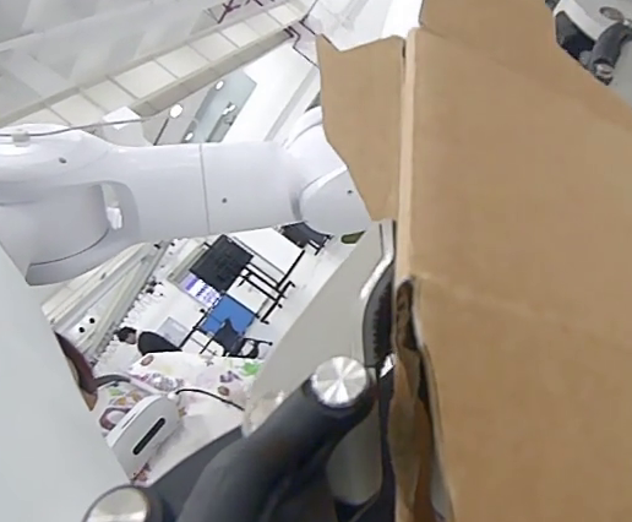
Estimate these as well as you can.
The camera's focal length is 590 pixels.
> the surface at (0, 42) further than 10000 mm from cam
no
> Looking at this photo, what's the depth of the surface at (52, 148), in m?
The camera is 0.536 m from the surface at (52, 148).
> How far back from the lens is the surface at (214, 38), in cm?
About 696.9 cm from the camera.
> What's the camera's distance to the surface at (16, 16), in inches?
Roughly 217.9 in from the viewpoint.
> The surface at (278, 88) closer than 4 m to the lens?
no
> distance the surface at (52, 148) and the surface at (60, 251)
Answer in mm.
Roughly 90 mm.
